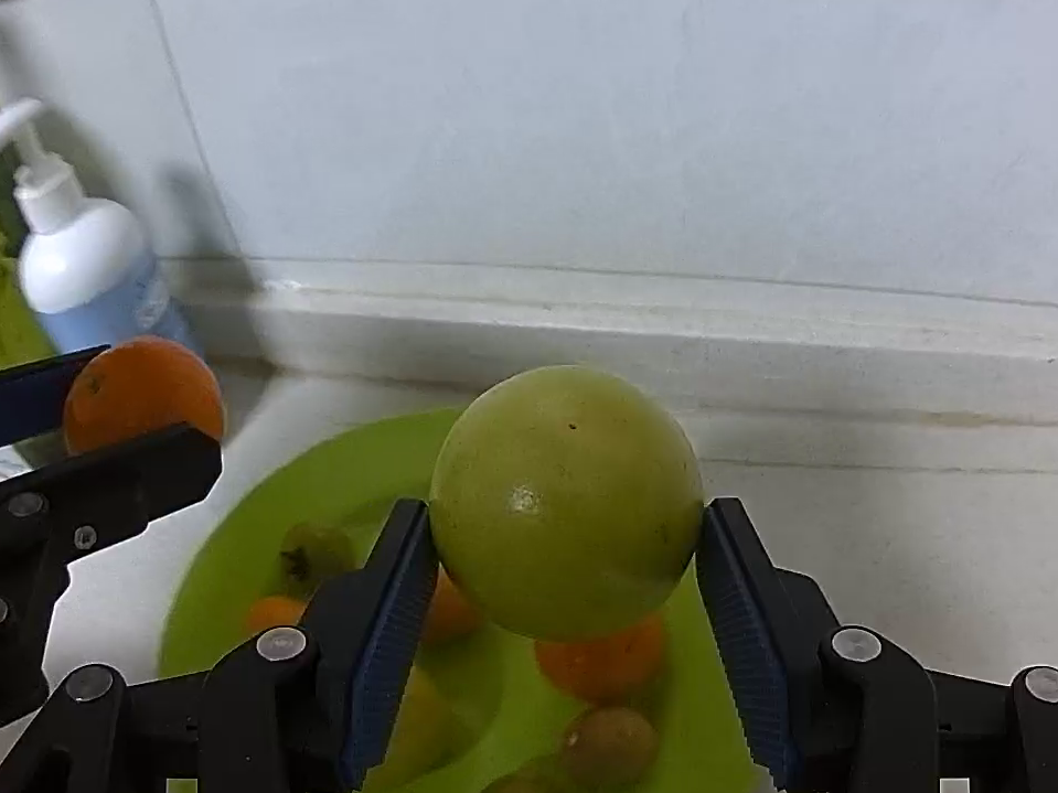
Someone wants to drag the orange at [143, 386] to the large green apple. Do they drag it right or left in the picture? Right
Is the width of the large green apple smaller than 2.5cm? No
